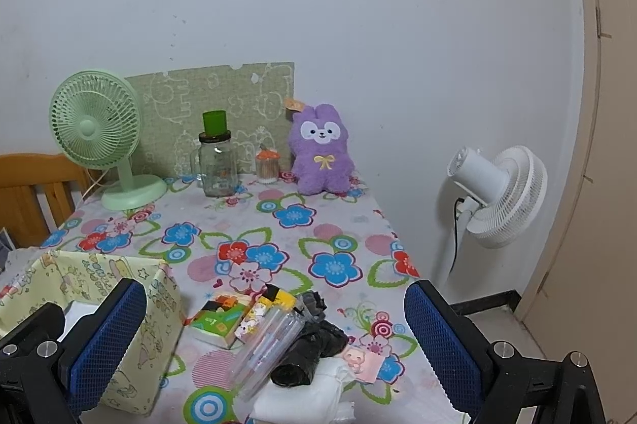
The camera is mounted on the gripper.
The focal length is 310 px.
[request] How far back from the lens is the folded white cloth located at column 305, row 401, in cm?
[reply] 22.8 centimetres or so.
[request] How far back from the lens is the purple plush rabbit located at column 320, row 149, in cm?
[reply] 67.5 centimetres or so.
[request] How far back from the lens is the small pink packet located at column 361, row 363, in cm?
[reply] 29.1 centimetres or so.
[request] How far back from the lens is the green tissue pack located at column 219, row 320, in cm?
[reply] 34.0 centimetres or so.
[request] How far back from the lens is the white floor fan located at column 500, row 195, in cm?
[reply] 63.3 centimetres or so.
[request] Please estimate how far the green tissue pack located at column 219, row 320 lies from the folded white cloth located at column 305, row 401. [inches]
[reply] 5.8 inches or so.
